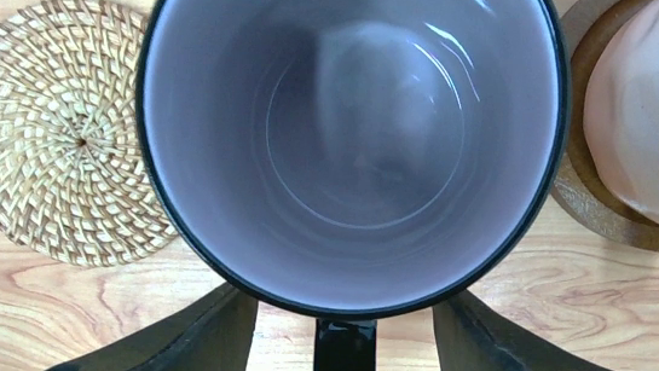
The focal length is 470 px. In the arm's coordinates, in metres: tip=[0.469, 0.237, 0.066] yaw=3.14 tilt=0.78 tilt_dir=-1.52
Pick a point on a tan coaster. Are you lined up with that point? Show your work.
Tan coaster: at (68, 192)
Where the gripper would land if lowered straight down: (343, 287)
Error right in the picture ≈ -0.116 m
Error up in the picture ≈ 0.029 m
Picture right, in the arm's axes = (cos(yaw), sin(yaw)) = (cos(3.14), sin(3.14)) = (-1.000, 0.002)
Picture up, in the arm's axes = (-sin(yaw), cos(yaw)) = (-0.002, -1.000)
Move = error right × picture right + error up × picture up = -0.116 × (-1.000, 0.002) + 0.029 × (-0.002, -1.000) = (0.116, -0.029) m
Target = tip + move = (0.469, 0.237) + (0.116, -0.029) = (0.585, 0.208) m
Length of the move = √(0.116² + (-0.029)²) = 0.120 m
Lined up (within 0.02 m)? 0.120 ≥ 0.02, so no
